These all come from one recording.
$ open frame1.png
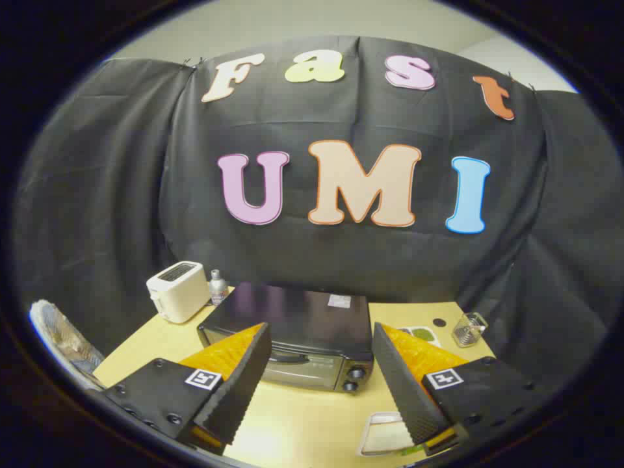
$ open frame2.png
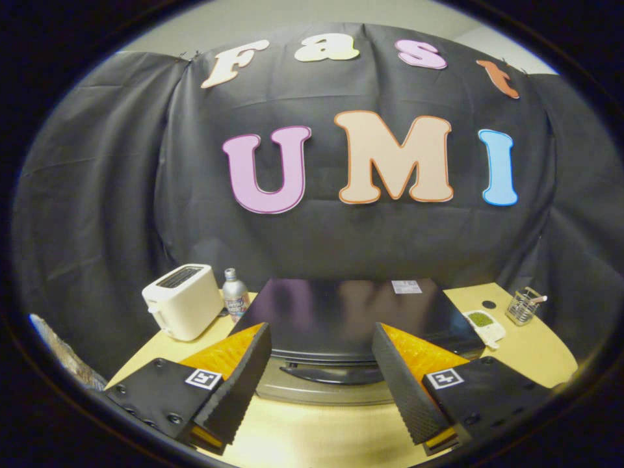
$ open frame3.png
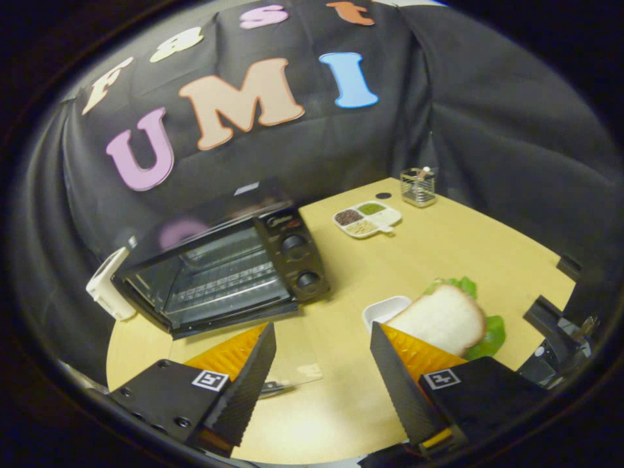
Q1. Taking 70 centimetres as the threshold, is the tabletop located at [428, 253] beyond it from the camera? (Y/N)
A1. N.

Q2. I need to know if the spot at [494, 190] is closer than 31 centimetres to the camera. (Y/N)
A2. N.

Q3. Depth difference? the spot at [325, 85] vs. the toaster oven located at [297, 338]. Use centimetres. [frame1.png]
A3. That's about 23.0 centimetres.

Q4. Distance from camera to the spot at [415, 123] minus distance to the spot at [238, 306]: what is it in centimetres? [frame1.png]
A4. The gap is 12.7 centimetres.

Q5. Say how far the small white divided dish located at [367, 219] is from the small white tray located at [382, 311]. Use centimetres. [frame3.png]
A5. Close to 30.3 centimetres.

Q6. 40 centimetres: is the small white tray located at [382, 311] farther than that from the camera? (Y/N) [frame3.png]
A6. N.

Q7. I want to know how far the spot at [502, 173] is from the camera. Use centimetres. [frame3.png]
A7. 52.6 centimetres from the camera.

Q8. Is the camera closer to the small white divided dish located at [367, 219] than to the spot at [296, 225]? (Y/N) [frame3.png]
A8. N.

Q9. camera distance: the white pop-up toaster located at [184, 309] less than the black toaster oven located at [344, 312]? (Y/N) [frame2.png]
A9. N.

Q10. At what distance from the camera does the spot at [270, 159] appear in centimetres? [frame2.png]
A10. That's 60.9 centimetres.

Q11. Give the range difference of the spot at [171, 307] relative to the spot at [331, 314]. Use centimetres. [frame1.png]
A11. Roughly 10.9 centimetres.

